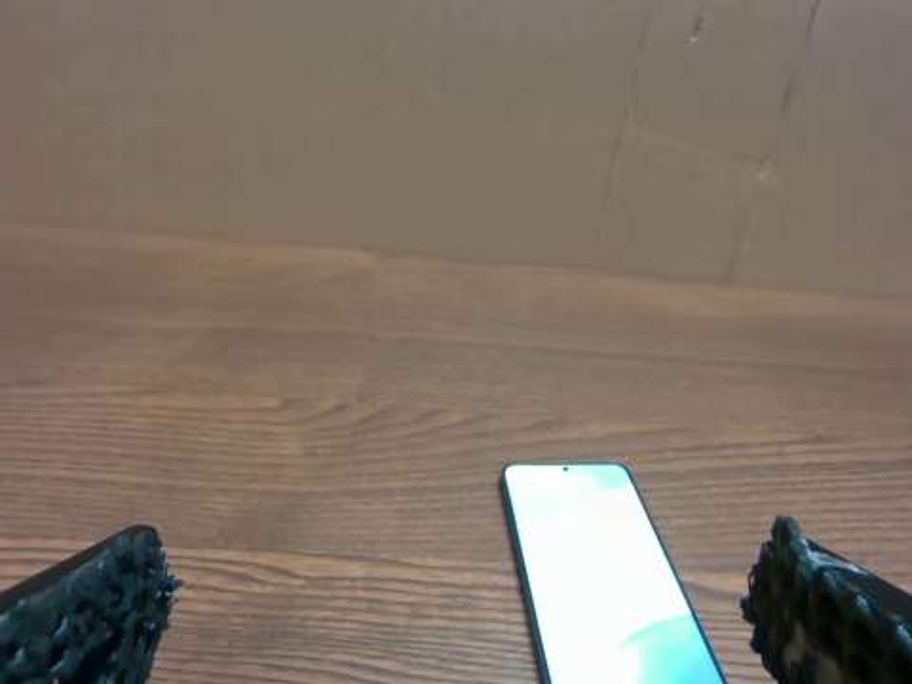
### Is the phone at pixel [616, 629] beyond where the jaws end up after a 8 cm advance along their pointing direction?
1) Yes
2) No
1

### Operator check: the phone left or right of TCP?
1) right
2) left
1

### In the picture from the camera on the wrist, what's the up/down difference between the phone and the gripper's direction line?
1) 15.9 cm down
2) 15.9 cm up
1

